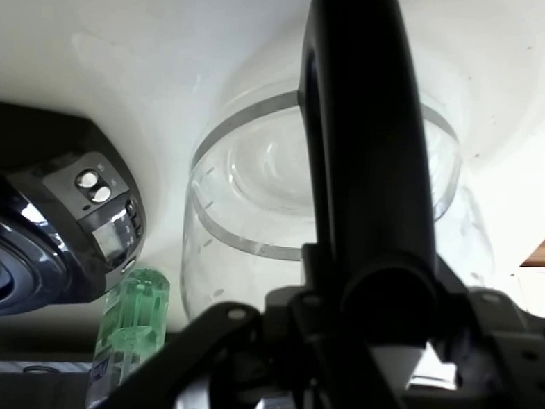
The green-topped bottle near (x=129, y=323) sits 381 mm from the camera.
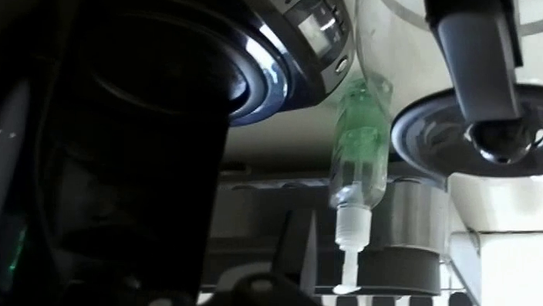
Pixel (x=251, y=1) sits 344 mm from the camera.
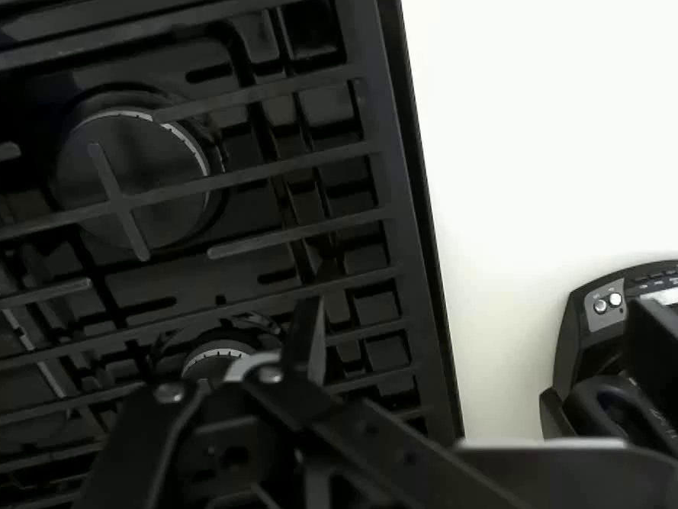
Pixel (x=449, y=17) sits 375 mm from the camera.
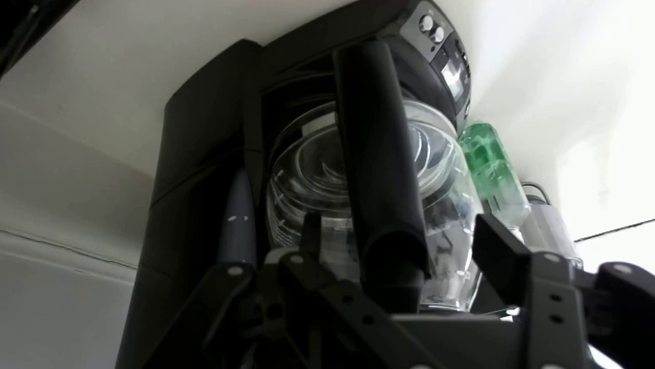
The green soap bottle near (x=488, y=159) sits 345 mm from the camera.
